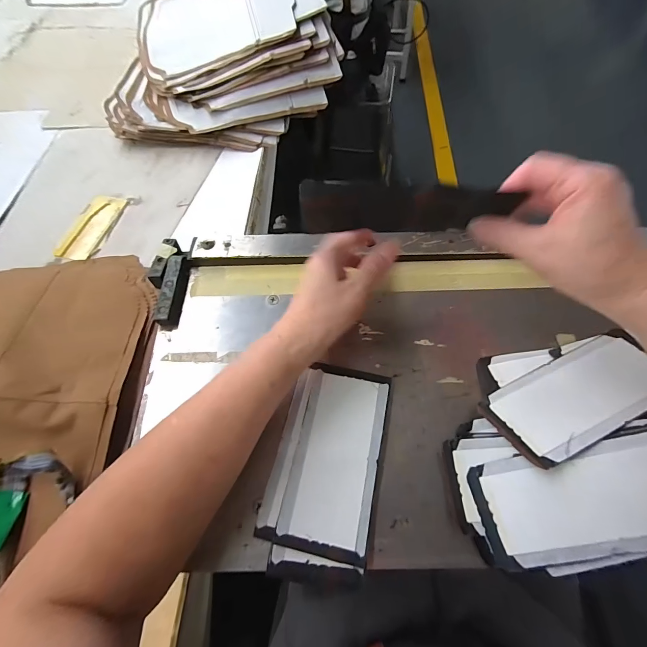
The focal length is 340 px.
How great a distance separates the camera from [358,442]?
286 mm

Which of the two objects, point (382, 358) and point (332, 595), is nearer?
point (382, 358)

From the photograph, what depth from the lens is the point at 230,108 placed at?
2.167ft

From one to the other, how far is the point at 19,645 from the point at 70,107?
1.01 meters

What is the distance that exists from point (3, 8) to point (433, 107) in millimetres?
1955

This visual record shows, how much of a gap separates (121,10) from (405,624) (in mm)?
1576

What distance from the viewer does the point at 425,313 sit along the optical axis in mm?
384

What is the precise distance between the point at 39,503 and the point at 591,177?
56.8cm

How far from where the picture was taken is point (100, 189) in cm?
66.2

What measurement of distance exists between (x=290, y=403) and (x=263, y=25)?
0.77 meters

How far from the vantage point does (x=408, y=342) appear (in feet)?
1.10

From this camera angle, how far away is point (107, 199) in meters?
0.63

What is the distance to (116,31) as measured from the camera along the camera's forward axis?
961 mm

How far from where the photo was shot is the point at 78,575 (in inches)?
7.39

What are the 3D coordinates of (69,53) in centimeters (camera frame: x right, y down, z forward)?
(-69.1, -73.5, 91.7)

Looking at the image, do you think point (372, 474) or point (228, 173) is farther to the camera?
point (228, 173)

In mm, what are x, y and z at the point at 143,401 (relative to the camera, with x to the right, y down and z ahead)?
(-167, 73, 314)

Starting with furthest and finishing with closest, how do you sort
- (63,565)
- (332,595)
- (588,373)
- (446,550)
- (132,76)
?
1. (132,76)
2. (332,595)
3. (588,373)
4. (446,550)
5. (63,565)

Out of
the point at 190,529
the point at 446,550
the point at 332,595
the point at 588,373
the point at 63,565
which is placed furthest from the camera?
the point at 332,595

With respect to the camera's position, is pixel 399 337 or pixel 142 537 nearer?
pixel 142 537

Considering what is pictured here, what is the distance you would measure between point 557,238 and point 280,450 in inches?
10.10

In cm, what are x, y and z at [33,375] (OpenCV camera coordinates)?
(-33.5, 6.0, 38.9)

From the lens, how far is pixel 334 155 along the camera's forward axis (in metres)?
1.56
